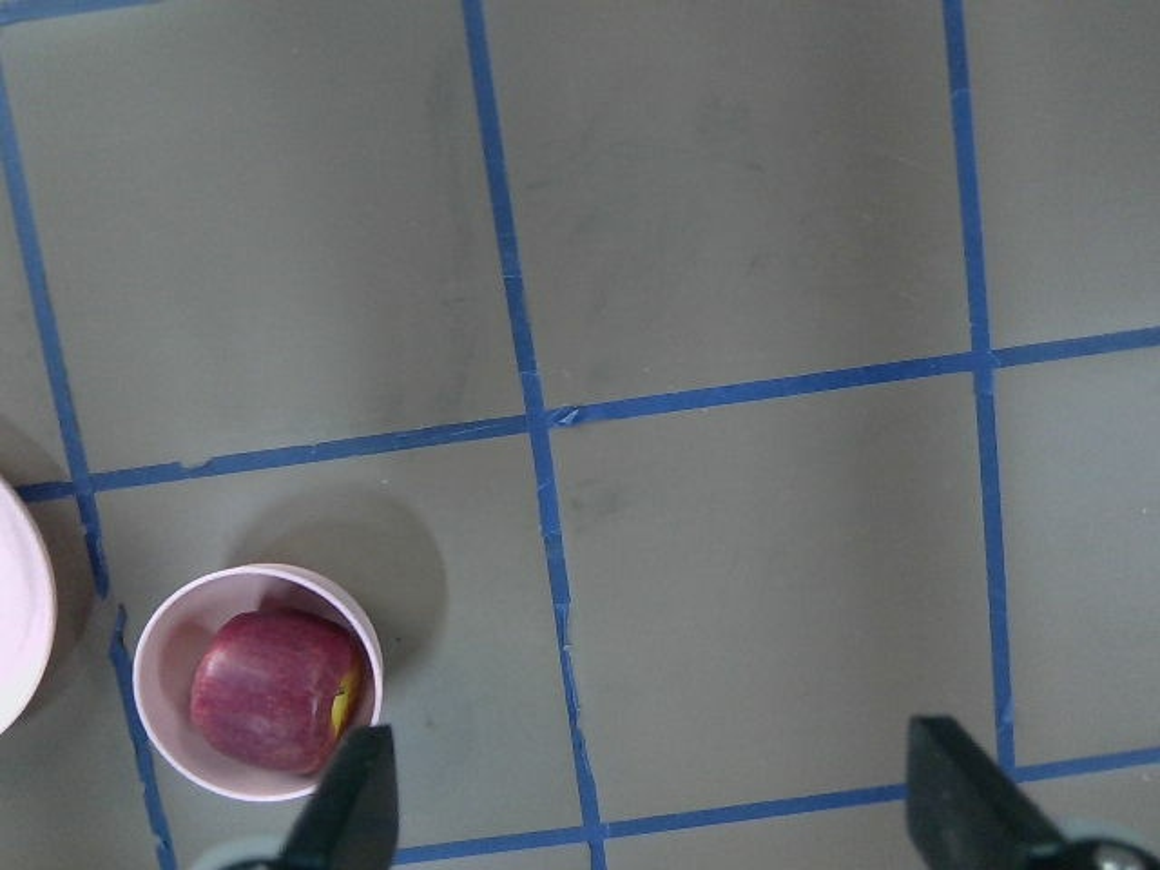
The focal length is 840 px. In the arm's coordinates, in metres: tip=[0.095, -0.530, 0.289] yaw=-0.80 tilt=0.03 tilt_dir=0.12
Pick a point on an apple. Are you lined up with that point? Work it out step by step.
Apple: pixel (269, 687)
Spot straight below the gripper: (602, 502)
Error right in the picture ≈ -0.157 m
Error up in the picture ≈ -0.074 m
Picture right, in the arm's axes = (cos(yaw), sin(yaw)) = (cos(-0.80), sin(-0.80)) = (0.697, -0.717)
Picture up, in the arm's axes = (-sin(yaw), cos(yaw)) = (0.717, 0.697)
Move = error right × picture right + error up × picture up = -0.157 × (0.697, -0.717) + (-0.074) × (0.717, 0.697) = (-0.162, 0.061) m
Target = tip + move = (0.095, -0.530) + (-0.162, 0.061) = (-0.067, -0.469) m
Length of the move = √((-0.162)² + 0.061²) = 0.173 m
Lined up (within 0.02 m)? 0.173 ≥ 0.02, so no
